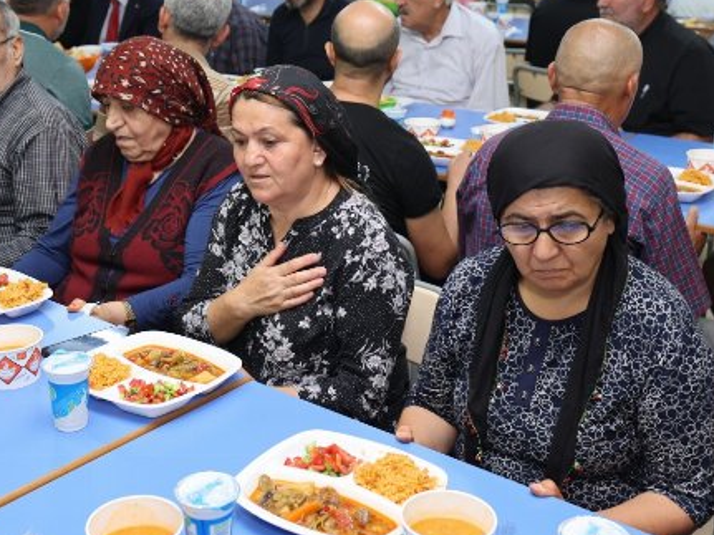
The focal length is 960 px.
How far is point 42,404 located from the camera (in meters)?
1.90

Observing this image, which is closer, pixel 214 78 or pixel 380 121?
pixel 380 121

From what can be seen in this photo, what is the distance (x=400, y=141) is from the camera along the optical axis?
3.00m

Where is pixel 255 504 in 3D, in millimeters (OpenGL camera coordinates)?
(-163, -380, -1555)

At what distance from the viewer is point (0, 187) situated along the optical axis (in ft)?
10.0

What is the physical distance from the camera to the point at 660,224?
2.48m

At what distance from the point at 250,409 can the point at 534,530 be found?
62cm

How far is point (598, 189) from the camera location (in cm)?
172

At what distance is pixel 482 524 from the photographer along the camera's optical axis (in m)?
1.44

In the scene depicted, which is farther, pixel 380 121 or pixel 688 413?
pixel 380 121

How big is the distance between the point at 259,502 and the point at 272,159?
0.85m

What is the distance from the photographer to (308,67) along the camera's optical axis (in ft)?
17.6

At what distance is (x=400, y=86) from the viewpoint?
16.3 feet

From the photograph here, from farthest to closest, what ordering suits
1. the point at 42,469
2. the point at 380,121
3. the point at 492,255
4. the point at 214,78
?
the point at 214,78, the point at 380,121, the point at 492,255, the point at 42,469

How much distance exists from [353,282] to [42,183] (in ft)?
4.45

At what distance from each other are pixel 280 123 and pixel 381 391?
2.09 feet

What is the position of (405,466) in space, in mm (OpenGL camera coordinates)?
(80, -335, -1653)

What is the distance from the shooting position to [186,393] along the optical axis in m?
1.87

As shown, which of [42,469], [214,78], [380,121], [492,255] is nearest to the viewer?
[42,469]

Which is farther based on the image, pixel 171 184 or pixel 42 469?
pixel 171 184

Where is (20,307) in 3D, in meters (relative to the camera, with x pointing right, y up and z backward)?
(-0.80, -0.10, -2.26)

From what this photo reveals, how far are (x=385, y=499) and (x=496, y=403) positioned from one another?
16.4 inches

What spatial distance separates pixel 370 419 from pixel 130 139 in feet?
3.54
